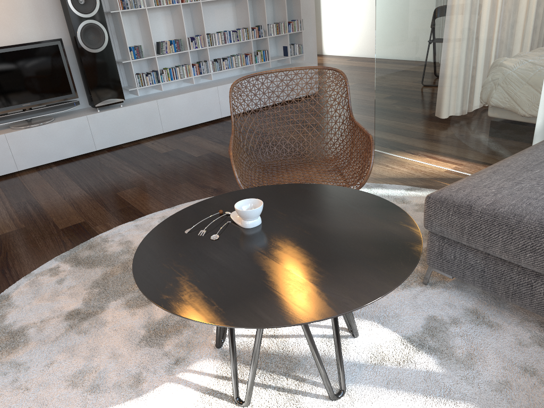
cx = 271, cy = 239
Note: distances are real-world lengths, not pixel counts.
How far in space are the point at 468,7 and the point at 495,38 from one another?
9.2 inches

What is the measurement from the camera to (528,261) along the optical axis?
1493mm

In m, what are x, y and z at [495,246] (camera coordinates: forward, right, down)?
(1.57, 0.75, 0.02)

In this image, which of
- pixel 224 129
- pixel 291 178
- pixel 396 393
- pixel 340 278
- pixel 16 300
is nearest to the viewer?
pixel 340 278

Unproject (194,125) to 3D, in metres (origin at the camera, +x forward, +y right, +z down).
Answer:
(4.66, -0.77, -1.13)

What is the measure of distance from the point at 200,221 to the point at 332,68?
1.53m

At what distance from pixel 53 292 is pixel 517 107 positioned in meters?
2.52

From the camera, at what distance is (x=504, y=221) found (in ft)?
5.01

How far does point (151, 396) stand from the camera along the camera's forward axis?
1517 mm

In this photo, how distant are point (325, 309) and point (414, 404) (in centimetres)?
54

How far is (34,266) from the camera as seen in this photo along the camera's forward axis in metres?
2.39

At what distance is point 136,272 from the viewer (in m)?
1.30

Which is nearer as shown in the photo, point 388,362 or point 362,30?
point 388,362

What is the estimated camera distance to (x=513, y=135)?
2.58m

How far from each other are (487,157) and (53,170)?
3.20 metres

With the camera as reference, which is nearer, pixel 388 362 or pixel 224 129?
pixel 388 362

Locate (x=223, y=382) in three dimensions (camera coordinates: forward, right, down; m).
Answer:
(1.54, -0.16, 0.47)

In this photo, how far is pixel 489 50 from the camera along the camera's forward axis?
252cm

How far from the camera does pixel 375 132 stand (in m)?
3.39

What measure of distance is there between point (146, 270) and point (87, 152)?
123 inches

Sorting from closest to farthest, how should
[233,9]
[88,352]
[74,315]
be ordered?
[88,352]
[74,315]
[233,9]

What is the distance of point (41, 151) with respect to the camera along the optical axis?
12.6 ft

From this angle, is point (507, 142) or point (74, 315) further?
point (507, 142)
